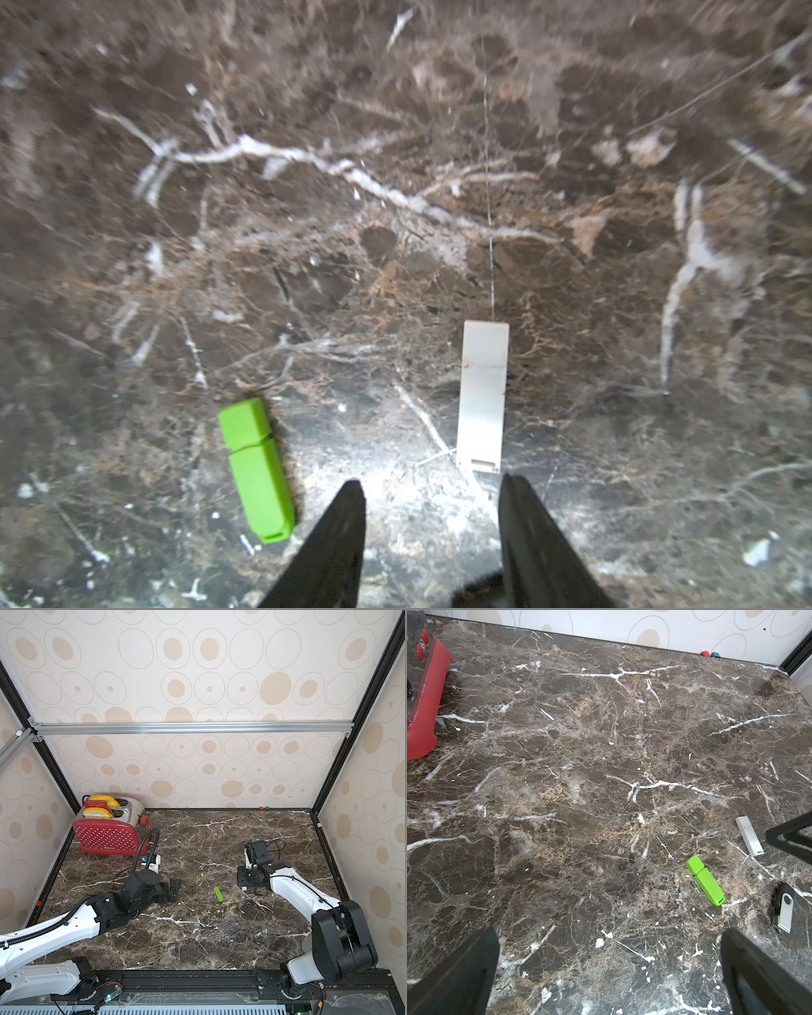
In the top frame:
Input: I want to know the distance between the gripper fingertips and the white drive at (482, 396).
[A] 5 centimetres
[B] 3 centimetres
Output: [A] 5 centimetres
